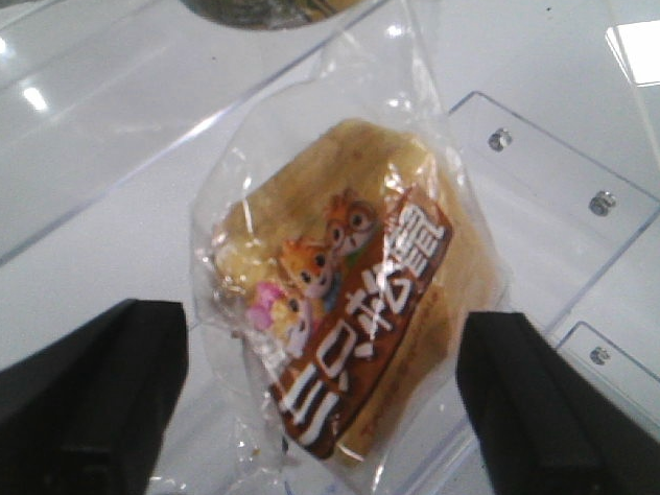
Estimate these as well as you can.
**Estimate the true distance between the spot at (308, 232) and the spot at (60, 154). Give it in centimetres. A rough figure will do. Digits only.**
34

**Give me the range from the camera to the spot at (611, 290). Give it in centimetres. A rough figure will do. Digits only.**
29

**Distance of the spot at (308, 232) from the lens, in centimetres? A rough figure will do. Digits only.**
11

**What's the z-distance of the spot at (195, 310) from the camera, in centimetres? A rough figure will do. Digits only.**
30

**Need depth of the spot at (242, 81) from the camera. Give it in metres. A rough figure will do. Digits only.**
0.40

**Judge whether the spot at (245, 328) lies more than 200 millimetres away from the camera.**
no

